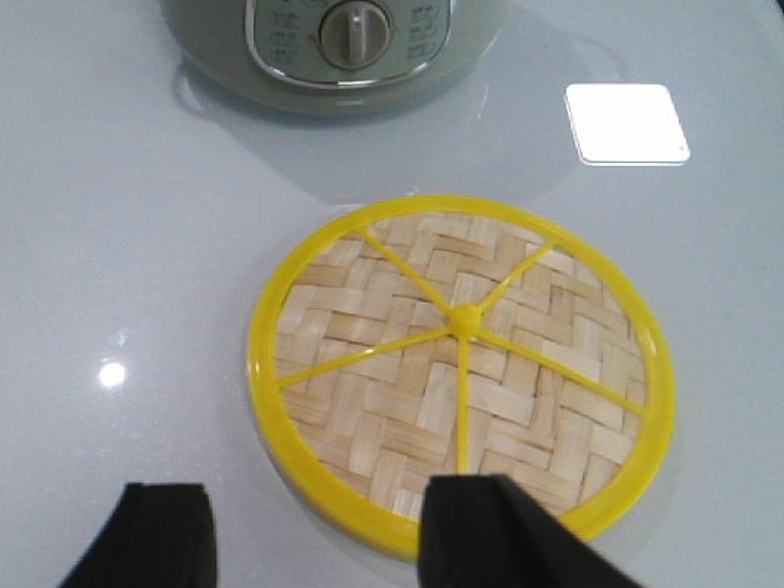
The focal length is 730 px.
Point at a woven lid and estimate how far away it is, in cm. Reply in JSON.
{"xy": [439, 333], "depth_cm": 36.7}
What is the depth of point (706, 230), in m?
0.458
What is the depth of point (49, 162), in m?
0.484
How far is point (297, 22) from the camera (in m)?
0.416
